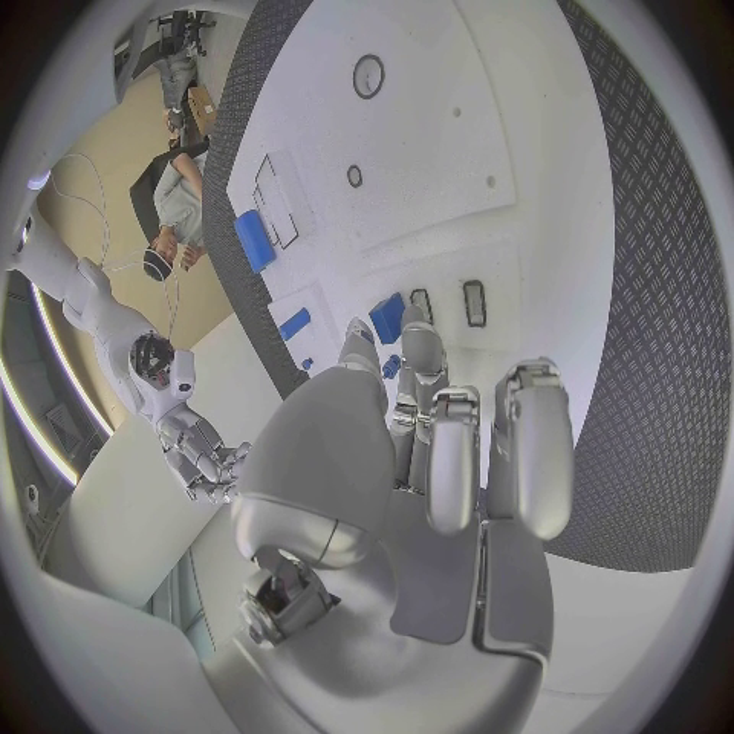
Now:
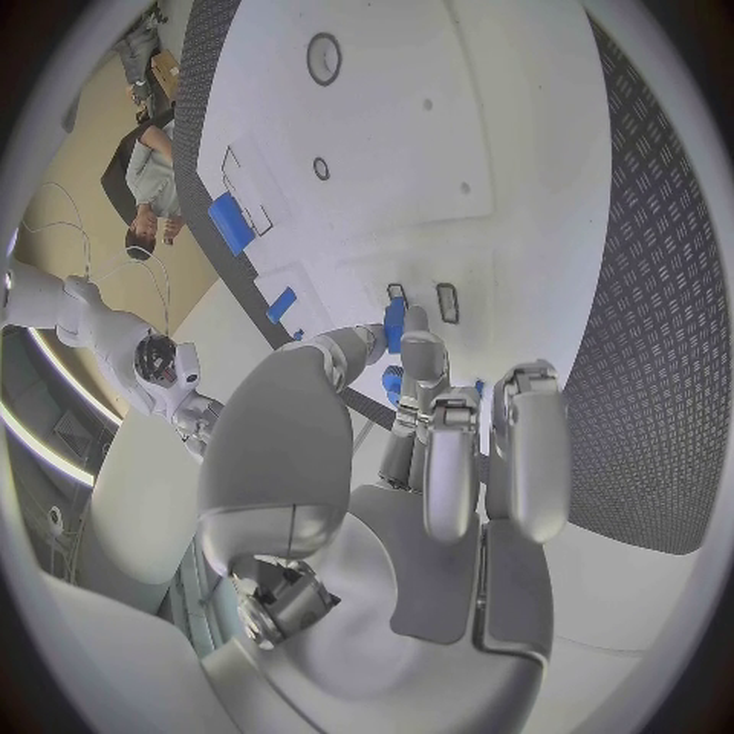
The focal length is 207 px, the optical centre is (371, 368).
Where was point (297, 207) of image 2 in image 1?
[324, 219]
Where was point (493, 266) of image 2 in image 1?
[517, 259]
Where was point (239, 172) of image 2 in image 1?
[273, 180]
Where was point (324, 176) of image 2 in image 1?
[357, 183]
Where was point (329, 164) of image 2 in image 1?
[363, 171]
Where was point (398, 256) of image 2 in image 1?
[424, 259]
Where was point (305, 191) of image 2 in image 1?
[334, 202]
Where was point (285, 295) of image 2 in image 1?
[297, 316]
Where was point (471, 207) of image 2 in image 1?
[496, 198]
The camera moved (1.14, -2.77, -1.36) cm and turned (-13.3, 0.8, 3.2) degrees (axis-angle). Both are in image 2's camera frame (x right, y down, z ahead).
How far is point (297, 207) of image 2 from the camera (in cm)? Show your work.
Same point in image 1: (324, 219)
Lens distortion: too large to triangulate
Depth ≈ 14.2 cm
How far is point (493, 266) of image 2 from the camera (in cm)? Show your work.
Same point in image 1: (517, 259)
Lens distortion: too large to triangulate
Depth ≈ 8.7 cm
